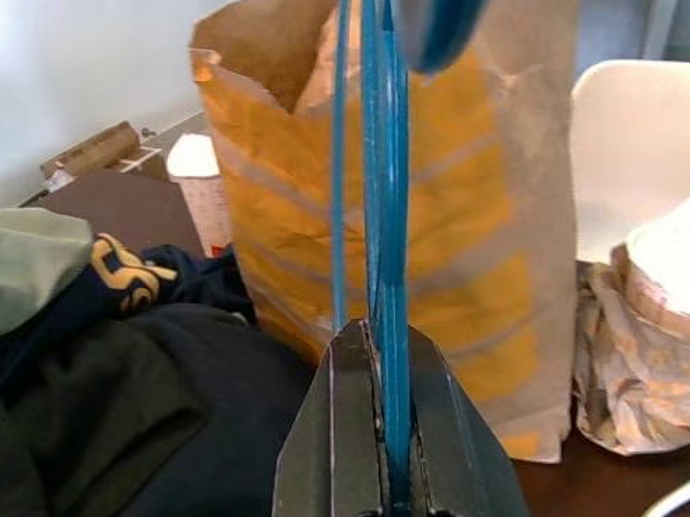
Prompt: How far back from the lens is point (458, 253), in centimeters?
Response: Approximately 23.1 cm.

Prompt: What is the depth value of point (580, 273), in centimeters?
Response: 29.7 cm.

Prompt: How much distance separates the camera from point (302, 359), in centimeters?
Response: I'd estimate 31.7 cm.

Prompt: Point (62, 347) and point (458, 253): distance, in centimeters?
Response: Straight line: 18.1 cm.

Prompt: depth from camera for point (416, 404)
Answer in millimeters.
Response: Approximately 75 mm.

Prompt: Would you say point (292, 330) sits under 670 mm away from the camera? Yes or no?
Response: Yes

